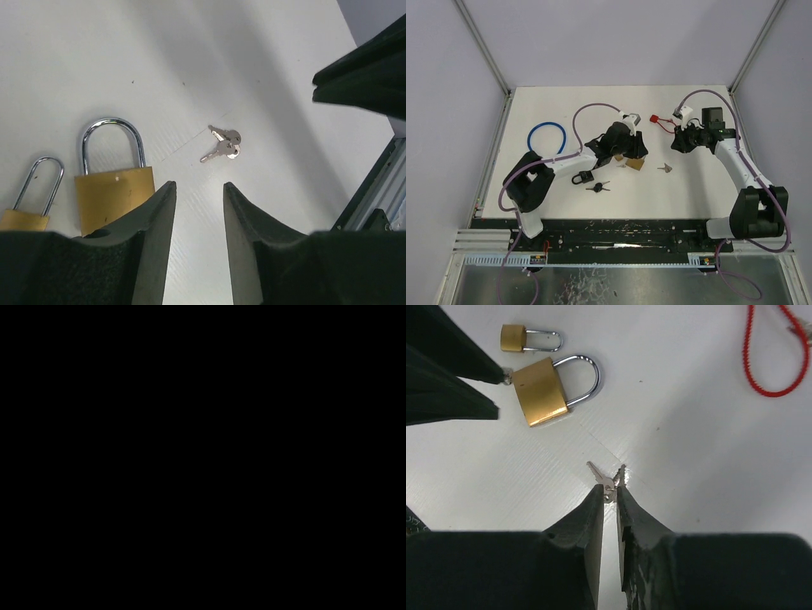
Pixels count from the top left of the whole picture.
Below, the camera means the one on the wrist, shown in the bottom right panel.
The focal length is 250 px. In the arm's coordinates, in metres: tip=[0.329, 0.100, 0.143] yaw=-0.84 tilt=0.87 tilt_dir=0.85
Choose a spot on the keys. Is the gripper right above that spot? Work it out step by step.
Keys: at (599, 475)
Spot straight below the gripper: (628, 474)
Gap right in the picture ≈ -0.034 m
Gap up in the picture ≈ 0.000 m
Picture right, in the arm's axes = (cos(yaw), sin(yaw)) = (cos(-0.84), sin(-0.84)) = (0.667, -0.745)
Picture up, in the arm's axes = (-sin(yaw), cos(yaw)) = (0.745, 0.667)
Move = gap right · picture right + gap up · picture up = -0.034 · (0.667, -0.745) + 0.000 · (0.745, 0.667) = (-0.023, 0.025) m
Goal = tip + move = (0.329, 0.100) + (-0.023, 0.025) = (0.306, 0.125) m
Distance to move = √((-0.023)² + 0.025²) = 0.034 m
Lined up (within 0.02 m)? 0.034 ≥ 0.02, so no
